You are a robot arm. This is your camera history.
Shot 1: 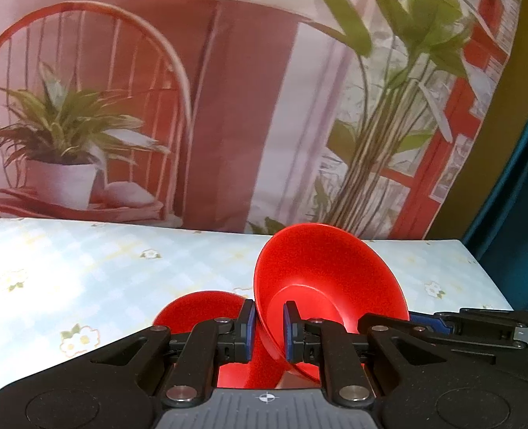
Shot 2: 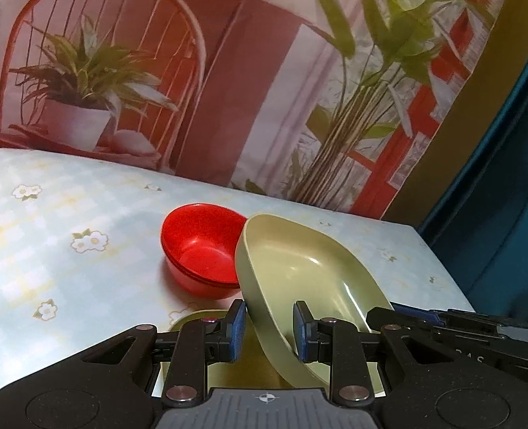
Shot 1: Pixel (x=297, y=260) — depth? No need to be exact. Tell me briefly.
The depth is 20 centimeters.
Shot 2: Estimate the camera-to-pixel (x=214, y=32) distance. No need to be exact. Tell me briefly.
39 centimeters from the camera.
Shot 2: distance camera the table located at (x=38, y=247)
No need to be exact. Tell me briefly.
Around 24 centimeters.
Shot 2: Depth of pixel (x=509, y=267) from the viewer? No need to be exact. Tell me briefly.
43 centimeters or so.
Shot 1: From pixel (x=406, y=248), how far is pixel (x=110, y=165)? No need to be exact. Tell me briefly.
Just about 52 centimeters.
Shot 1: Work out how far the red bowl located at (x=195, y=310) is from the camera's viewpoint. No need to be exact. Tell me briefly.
24 centimeters, roughly.
